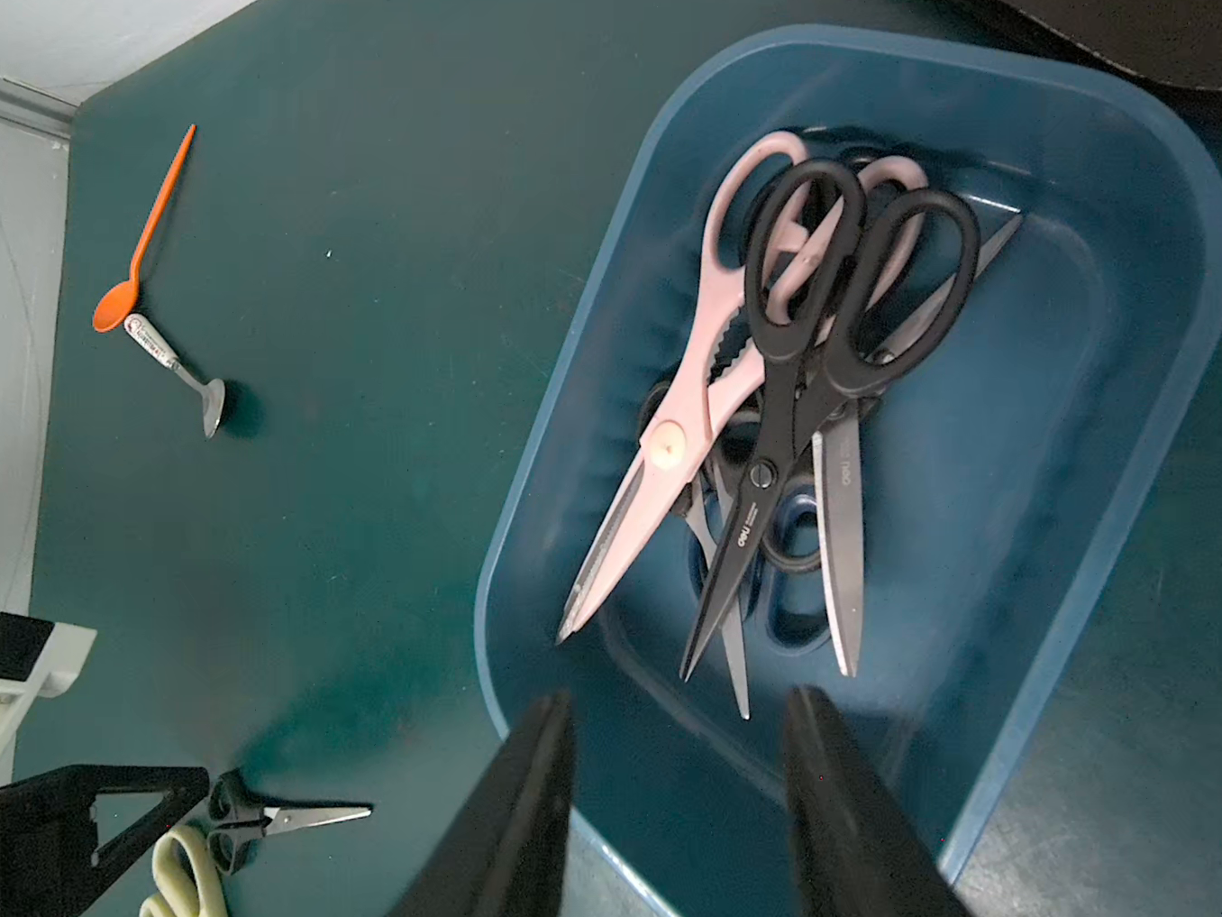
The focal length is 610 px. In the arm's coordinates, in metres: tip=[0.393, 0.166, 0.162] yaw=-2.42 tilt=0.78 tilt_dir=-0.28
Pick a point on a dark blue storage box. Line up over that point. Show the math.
Dark blue storage box: pixel (1182, 232)
Where the gripper would land: (828, 614)
Offset right in the image ≈ 0.095 m
Offset up in the image ≈ 0.095 m
Image right, in the arm's axes = (cos(yaw), sin(yaw)) = (cos(-2.42), sin(-2.42)) = (-0.751, -0.661)
Image up, in the arm's axes = (-sin(yaw), cos(yaw)) = (0.661, -0.751)
Move = offset right * image right + offset up * image up = 0.095 * (-0.751, -0.661) + 0.095 * (0.661, -0.751) = (-0.009, -0.134) m
Goal = tip + move = (0.393, 0.166) + (-0.009, -0.134) = (0.384, 0.032) m
Length of the move = sqrt((-0.009)^2 + (-0.134)^2) = 0.134 m
Lined up already (within 0.02 m)? 0.134 >= 0.02, so no
